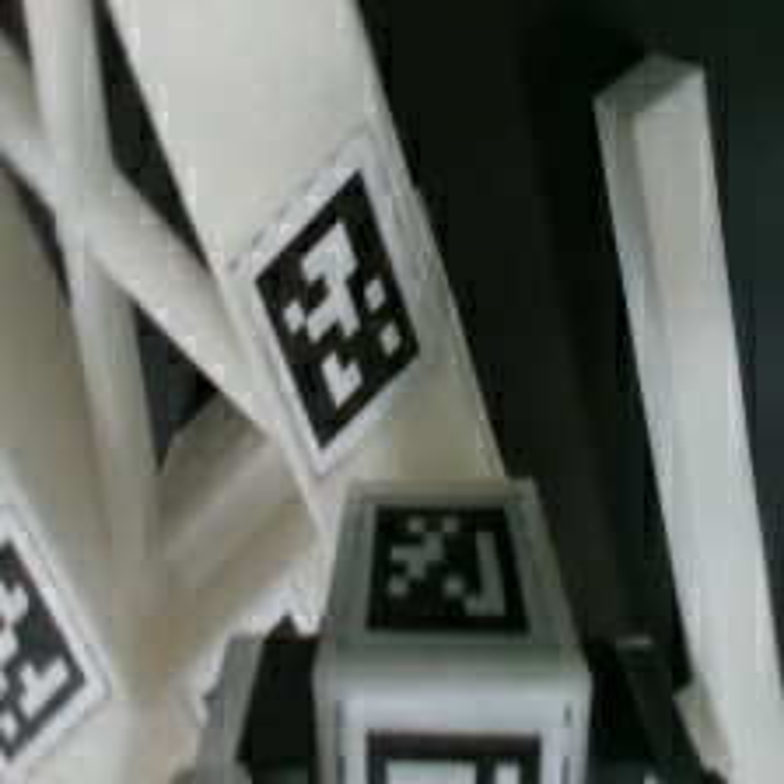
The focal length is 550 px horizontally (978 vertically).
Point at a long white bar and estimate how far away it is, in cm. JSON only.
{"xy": [656, 127], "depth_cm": 15.2}
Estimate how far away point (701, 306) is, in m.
0.164
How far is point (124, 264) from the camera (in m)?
0.098
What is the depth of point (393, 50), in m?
0.174
